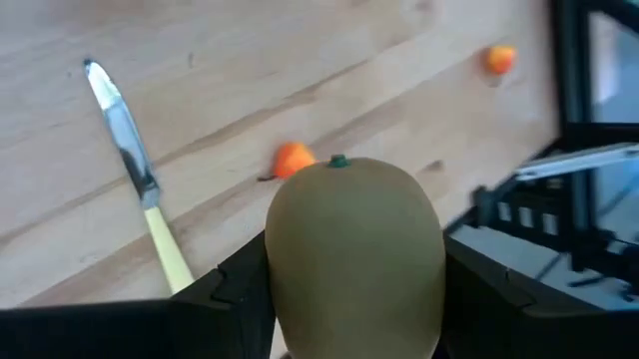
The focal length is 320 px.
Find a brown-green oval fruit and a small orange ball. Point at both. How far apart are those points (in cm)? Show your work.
Brown-green oval fruit: at (355, 242), depth ≈ 7.5 cm
Small orange ball: at (502, 54), depth ≈ 38.3 cm
Offset in the image plane ≈ 26.8 cm
Depth offset = 38.3 - 7.5 = 30.8 cm
Total distance = √(offset in the image plane² + depth offset²) = √(26.8² + 30.8²) = 40.8 cm
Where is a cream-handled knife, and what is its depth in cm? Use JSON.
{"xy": [118, 119], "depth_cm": 22.3}
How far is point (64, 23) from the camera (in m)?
0.203
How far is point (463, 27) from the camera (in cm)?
36.9
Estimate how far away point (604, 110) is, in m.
0.543
